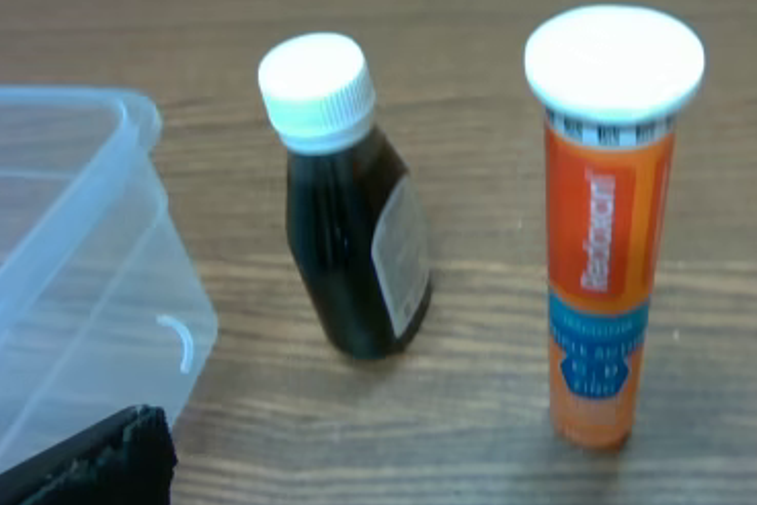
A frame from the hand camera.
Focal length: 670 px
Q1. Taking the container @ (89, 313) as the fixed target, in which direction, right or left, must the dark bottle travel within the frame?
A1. left

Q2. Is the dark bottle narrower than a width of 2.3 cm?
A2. no

